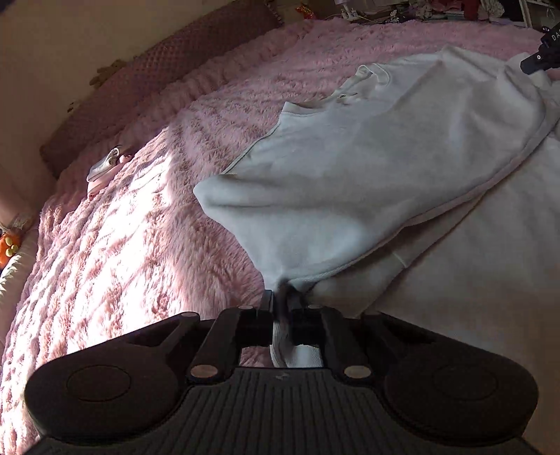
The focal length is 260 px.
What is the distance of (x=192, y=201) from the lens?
0.34 m

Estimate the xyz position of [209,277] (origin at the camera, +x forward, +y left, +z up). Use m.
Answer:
(0.217, 0.060, -0.037)

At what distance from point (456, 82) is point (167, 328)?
39.3cm

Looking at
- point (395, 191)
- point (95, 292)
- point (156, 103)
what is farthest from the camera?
point (156, 103)

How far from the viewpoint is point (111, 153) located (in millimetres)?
961

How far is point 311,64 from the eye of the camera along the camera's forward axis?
2.034 ft

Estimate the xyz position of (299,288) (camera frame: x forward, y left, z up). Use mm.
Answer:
(142, -11, -30)

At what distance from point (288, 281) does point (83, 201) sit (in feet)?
4.14

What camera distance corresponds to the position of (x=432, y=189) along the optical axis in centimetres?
14.1

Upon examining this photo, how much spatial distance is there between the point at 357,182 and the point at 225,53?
1.77 m

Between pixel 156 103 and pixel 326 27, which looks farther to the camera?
pixel 156 103

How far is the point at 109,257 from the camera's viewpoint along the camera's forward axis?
35.9 cm

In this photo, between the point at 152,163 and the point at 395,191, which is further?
the point at 152,163

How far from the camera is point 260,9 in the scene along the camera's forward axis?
139.7 cm

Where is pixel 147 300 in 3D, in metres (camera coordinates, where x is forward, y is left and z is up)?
(0.232, 0.132, -0.067)

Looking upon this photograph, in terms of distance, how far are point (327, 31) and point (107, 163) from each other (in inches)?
48.58

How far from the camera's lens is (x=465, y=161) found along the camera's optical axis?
0.473 ft

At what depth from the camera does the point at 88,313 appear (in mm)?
275

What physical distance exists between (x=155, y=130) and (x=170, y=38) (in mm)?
879

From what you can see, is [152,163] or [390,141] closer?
[390,141]

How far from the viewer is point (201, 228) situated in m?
0.27

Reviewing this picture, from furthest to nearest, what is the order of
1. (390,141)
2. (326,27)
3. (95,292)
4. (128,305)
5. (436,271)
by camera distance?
(326,27)
(95,292)
(128,305)
(390,141)
(436,271)

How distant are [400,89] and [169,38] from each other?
1.86 metres
